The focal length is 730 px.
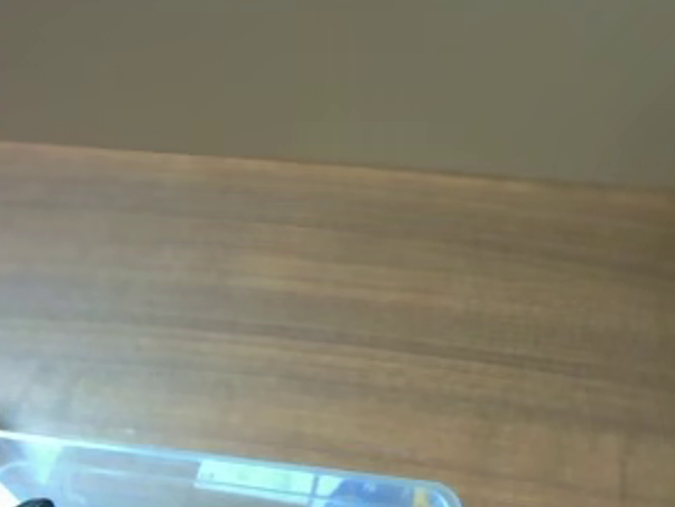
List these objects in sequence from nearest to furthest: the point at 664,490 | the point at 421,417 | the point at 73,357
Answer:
the point at 664,490 < the point at 421,417 < the point at 73,357

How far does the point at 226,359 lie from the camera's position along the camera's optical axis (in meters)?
0.630

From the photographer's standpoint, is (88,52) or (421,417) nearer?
(421,417)

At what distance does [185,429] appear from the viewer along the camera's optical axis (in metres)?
0.587

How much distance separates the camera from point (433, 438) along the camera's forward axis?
55.4 cm

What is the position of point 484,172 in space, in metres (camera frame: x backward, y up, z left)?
(-0.750, 0.084, -0.155)

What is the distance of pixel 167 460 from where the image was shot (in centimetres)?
46.7

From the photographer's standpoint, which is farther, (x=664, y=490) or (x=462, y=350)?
(x=462, y=350)

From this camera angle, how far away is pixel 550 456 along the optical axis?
530mm

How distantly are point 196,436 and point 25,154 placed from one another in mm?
440

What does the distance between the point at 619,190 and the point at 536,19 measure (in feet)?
0.697

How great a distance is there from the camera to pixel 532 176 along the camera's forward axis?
0.741 meters

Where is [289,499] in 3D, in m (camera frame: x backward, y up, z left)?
(-0.467, -0.156, 0.029)

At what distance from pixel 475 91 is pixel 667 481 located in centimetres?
38.0

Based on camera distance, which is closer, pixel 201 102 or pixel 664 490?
pixel 664 490

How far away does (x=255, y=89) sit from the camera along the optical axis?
0.740 metres

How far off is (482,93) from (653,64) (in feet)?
0.510

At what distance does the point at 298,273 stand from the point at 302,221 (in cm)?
6.9

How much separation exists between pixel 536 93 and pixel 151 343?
0.410m

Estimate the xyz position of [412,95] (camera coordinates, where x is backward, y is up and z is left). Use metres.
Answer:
(-0.701, 0.151, -0.074)

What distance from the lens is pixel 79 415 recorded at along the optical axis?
1.995 ft

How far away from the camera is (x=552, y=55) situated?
0.630 meters

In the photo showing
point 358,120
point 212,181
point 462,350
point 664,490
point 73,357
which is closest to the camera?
point 664,490
